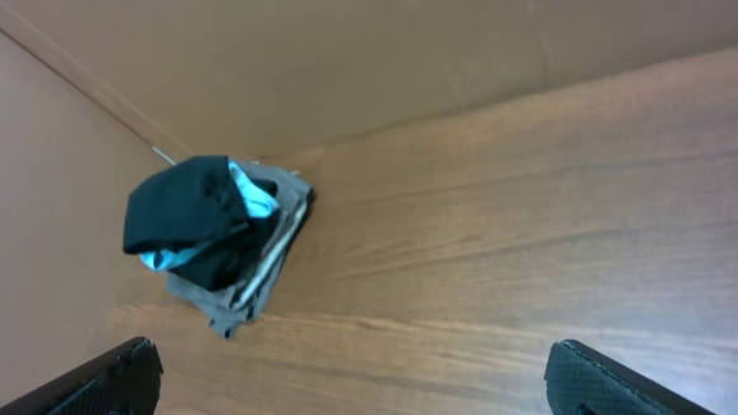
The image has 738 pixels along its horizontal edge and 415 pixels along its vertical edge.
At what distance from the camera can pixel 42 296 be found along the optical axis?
2.644 ft

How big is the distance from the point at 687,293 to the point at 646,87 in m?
0.297

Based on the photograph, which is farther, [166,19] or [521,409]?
[166,19]

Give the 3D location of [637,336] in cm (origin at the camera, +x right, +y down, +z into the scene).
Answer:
(25.9, 12.4, 40.6)

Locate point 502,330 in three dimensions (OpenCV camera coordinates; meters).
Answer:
(0.150, 0.138, 0.471)

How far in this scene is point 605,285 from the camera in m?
0.446

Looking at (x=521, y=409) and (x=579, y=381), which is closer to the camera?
(x=579, y=381)

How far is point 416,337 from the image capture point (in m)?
0.516

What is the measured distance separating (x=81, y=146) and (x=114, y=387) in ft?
3.358

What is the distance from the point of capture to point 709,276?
40.6cm

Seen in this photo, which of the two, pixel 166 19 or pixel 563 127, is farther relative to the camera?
pixel 166 19

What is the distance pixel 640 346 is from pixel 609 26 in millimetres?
414

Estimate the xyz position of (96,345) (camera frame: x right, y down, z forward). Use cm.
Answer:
(-59.6, 30.1, 87.3)

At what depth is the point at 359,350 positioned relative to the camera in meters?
0.546

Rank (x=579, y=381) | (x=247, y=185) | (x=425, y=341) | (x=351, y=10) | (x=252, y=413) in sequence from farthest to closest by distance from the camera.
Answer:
(x=247, y=185)
(x=351, y=10)
(x=252, y=413)
(x=425, y=341)
(x=579, y=381)

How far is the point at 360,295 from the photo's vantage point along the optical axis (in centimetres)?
59.7

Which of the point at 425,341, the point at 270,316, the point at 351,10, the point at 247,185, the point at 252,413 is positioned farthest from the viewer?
the point at 247,185

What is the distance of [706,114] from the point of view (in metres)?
0.502

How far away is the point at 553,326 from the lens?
44.8 centimetres

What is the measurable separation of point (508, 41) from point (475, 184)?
0.701 ft

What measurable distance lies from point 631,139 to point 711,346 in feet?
0.860

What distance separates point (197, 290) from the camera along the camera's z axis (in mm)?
702

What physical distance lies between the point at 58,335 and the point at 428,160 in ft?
2.725
